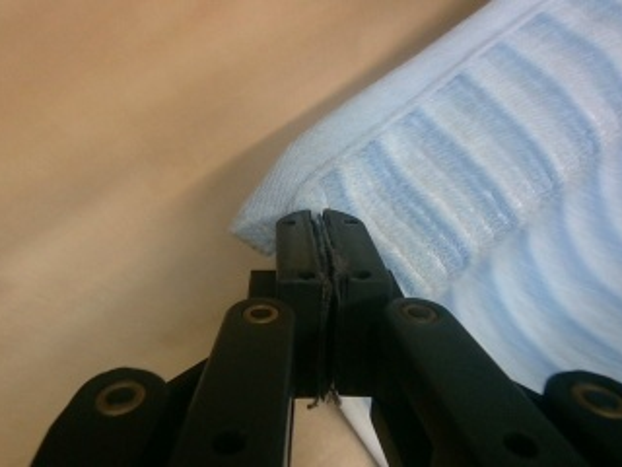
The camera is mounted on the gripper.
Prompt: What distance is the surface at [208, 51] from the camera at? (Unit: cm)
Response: 18.4 cm.

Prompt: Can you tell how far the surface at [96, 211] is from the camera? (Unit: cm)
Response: 16.2 cm.

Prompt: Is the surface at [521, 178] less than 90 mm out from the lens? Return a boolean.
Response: False

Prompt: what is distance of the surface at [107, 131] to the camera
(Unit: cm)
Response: 17.0 cm.

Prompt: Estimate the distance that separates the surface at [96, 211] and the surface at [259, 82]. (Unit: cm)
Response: 8.8 cm.

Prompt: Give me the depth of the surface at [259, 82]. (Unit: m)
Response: 0.183 m.

